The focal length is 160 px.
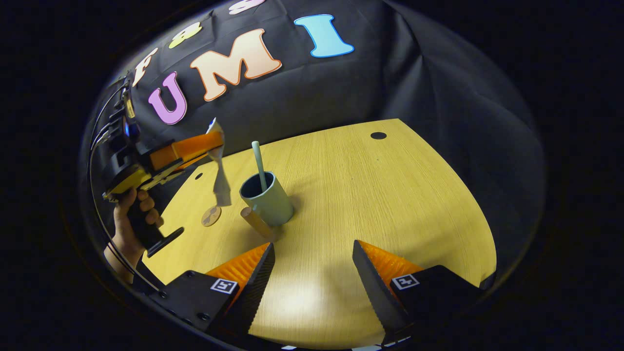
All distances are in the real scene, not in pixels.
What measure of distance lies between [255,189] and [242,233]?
12.5cm

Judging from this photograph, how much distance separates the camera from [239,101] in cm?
52.1

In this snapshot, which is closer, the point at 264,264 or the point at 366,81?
the point at 264,264

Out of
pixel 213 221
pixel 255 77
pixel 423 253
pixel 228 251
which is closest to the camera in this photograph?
pixel 423 253

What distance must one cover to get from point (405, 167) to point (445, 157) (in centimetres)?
65.5

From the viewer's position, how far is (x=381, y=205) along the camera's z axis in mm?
280

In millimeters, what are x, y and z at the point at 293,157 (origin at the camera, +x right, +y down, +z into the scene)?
(-65, -85, 524)

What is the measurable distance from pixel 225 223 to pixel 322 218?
0.261 meters

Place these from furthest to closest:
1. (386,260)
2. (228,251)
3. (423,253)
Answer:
(228,251) > (423,253) > (386,260)

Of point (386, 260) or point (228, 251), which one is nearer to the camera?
point (386, 260)

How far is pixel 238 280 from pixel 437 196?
0.357 metres

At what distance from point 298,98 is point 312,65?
0.168 metres

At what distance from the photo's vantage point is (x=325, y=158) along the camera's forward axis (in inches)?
18.42

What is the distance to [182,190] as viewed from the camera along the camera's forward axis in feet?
2.025

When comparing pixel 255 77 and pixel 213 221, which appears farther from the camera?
pixel 255 77

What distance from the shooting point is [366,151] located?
1.429ft

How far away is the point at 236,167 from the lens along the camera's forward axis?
1.972ft

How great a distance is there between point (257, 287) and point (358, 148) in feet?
1.530

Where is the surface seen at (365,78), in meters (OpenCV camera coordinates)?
(0.206, -0.449, 0.461)

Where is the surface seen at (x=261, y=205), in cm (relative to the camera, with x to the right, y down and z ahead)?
(-9.2, 5.3, 26.6)

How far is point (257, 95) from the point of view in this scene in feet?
1.682

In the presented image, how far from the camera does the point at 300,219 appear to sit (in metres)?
0.311

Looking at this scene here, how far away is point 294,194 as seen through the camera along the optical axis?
376mm
